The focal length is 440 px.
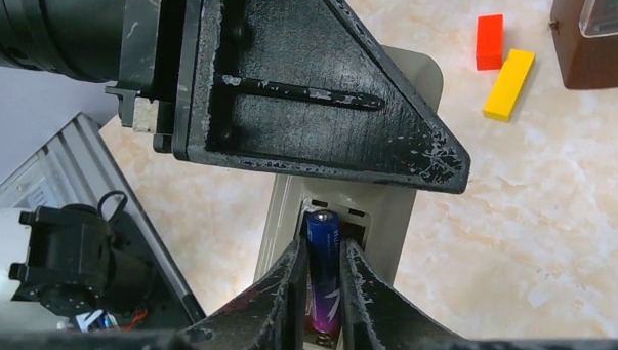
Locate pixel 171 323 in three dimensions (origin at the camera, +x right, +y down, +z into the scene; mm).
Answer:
(-142, 155, 464)

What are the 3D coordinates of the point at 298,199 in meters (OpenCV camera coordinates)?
(-0.003, 0.008, 0.148)

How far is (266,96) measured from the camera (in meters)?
0.14

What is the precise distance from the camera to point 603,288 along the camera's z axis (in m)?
0.34

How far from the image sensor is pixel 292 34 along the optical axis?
0.434 feet

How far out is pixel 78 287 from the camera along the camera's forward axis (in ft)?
1.27

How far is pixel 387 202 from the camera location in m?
0.14

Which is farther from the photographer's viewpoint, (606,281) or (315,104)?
(606,281)

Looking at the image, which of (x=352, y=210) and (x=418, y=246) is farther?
(x=418, y=246)

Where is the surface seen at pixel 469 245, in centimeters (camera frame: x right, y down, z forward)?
(14.5, 6.4, 38.9)

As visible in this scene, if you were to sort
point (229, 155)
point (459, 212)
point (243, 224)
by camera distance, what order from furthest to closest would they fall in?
point (243, 224)
point (459, 212)
point (229, 155)

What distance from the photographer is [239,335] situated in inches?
2.94

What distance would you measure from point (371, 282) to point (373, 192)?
1.78 inches

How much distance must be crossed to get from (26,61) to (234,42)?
79mm

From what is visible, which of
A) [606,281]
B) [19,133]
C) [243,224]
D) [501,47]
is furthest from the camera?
[19,133]

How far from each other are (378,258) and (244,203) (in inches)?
14.44

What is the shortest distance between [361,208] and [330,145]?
0.02 m

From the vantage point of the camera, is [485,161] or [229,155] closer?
[229,155]

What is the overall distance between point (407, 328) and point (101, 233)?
1.310ft

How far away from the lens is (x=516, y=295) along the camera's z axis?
35.7cm

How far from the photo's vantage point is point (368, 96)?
131 mm

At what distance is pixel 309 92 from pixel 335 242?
0.05 metres

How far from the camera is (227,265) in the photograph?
47.8 centimetres
